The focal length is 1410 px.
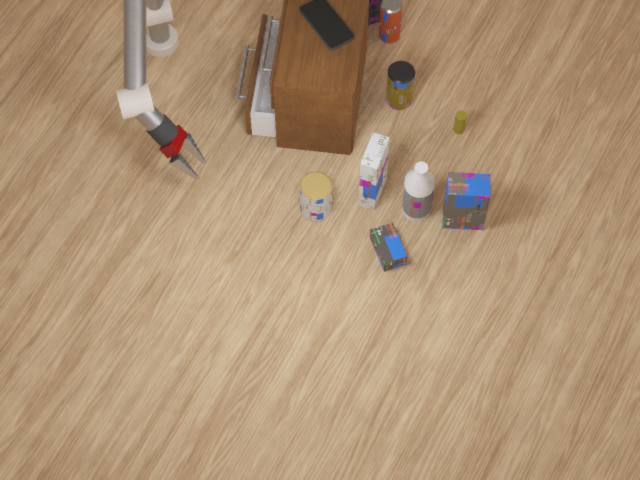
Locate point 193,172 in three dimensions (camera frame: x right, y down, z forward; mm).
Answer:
(-288, -154, 3217)

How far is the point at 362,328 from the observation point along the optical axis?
10.355 ft

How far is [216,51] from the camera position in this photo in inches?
137.88

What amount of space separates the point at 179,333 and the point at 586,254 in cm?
94.7

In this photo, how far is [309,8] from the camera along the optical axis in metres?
3.23

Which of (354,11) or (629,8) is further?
(629,8)

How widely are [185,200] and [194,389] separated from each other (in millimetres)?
475

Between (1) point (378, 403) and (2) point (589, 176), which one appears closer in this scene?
(1) point (378, 403)

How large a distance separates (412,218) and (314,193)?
24.7 cm

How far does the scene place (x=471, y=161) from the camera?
11.006 feet

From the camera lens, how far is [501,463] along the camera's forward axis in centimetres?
301.1

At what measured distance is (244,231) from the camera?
327.0 cm

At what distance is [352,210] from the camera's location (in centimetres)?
329.5

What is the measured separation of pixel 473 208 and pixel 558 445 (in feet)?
1.83

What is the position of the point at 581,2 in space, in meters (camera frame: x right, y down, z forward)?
(0.661, -0.601, 3.568)

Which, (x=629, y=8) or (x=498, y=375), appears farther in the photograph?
(x=629, y=8)

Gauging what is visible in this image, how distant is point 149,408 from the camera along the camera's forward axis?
10.073 feet
